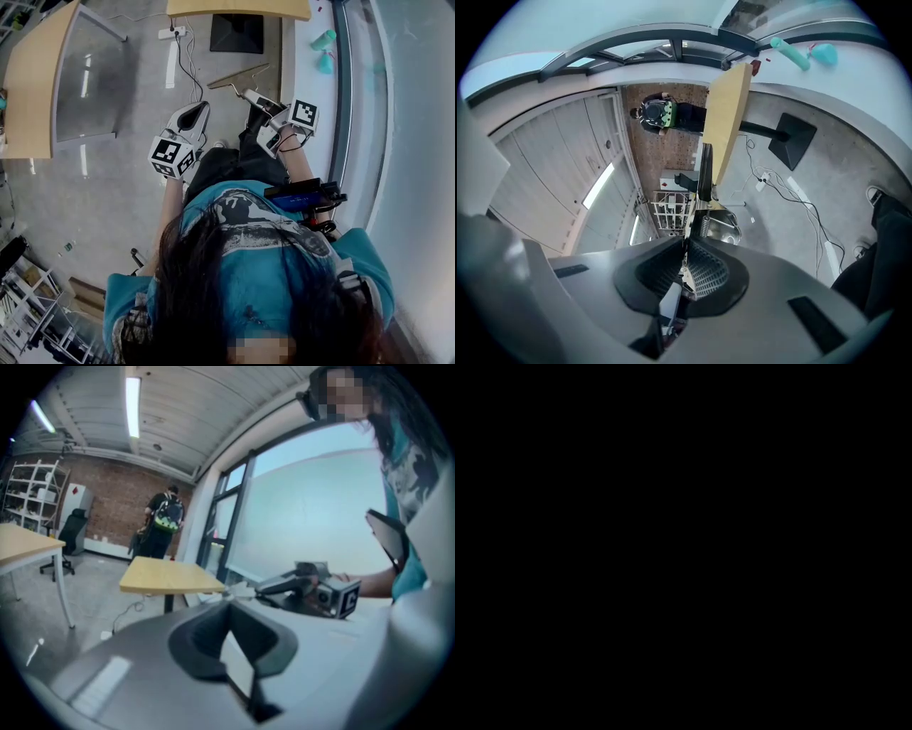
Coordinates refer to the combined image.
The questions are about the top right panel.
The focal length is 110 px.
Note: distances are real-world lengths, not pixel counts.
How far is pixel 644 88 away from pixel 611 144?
1758 mm

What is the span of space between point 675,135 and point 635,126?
1.170 m

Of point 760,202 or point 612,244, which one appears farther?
point 612,244

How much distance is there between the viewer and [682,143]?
10.784 feet

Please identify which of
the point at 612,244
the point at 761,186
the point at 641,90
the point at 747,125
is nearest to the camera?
the point at 747,125

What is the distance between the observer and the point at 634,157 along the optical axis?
343.9 centimetres

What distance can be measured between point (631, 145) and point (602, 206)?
206.9cm

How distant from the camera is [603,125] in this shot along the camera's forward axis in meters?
2.127

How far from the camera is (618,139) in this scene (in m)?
2.909

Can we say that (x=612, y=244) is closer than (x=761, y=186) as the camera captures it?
No

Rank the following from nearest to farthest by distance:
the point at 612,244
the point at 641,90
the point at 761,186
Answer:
the point at 761,186 → the point at 641,90 → the point at 612,244

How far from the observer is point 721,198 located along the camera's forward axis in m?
2.140

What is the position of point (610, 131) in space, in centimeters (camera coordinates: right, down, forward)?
(-215.3, -146.5, 255.1)

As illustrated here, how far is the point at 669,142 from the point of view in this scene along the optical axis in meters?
3.214

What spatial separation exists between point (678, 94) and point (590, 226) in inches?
152.56

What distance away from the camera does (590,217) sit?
2.076 m

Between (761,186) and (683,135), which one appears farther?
(683,135)

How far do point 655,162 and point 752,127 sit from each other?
343.9 centimetres

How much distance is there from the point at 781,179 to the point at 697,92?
2.649 m

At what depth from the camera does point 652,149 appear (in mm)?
3325

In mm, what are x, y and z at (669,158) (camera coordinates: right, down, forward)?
(-561, -834, 3652)

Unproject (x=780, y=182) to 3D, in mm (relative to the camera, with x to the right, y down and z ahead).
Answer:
(936, 8, 865)

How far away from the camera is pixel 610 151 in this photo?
2675mm
